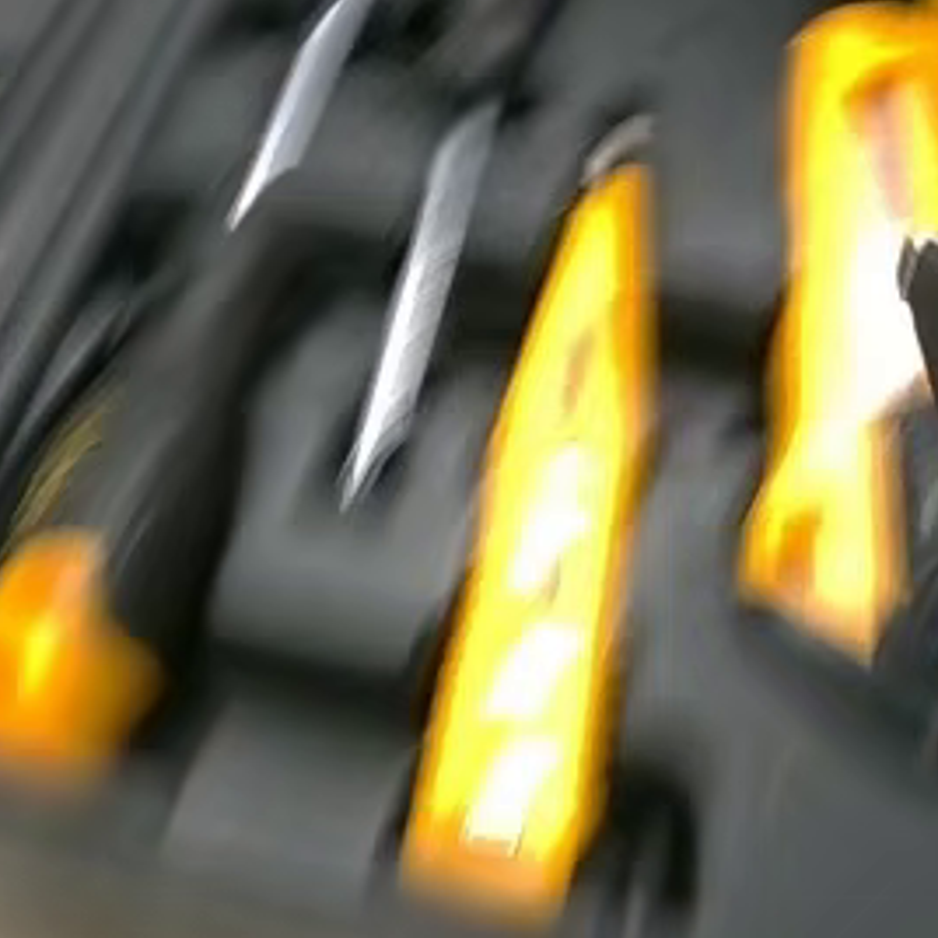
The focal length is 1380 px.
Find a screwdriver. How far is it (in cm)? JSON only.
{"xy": [505, 813], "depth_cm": 15.2}
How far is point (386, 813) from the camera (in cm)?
15.6
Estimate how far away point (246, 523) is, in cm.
17.4
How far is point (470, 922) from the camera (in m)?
0.145
